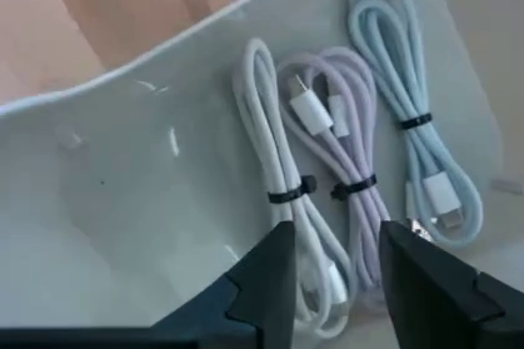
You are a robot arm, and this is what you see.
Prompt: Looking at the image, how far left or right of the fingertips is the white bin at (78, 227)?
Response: My estimate is 8.3cm left.

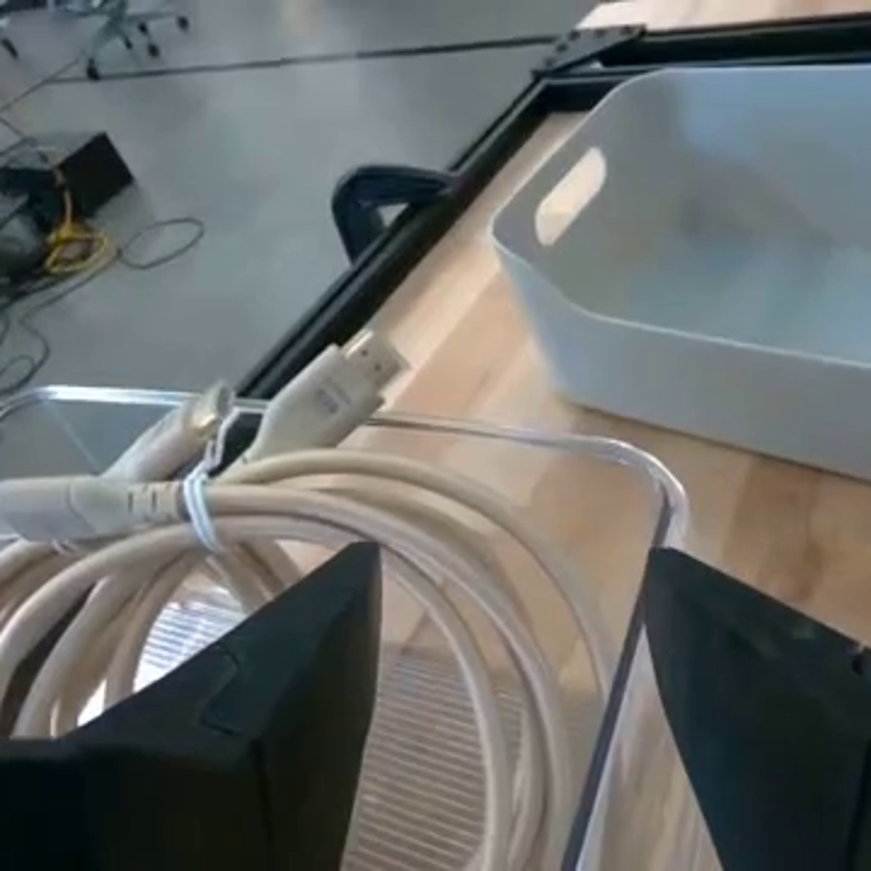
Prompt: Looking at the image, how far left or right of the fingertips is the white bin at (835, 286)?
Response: My estimate is 15.7cm right.

